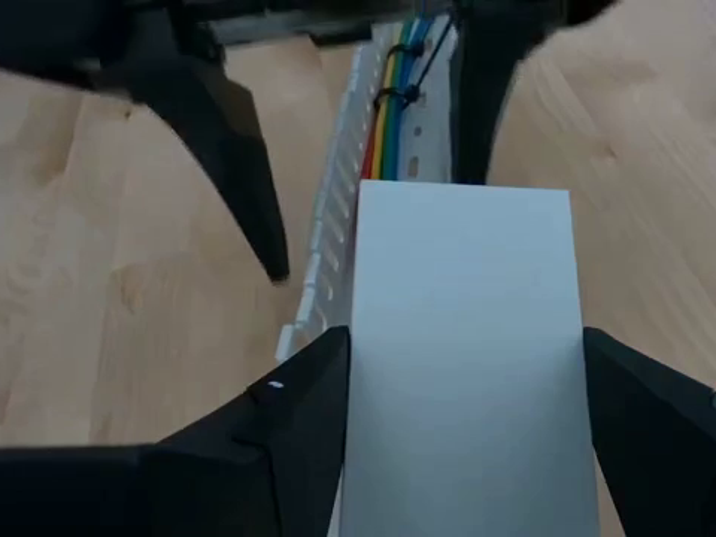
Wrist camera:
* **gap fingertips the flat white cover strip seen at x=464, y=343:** 0.6 cm
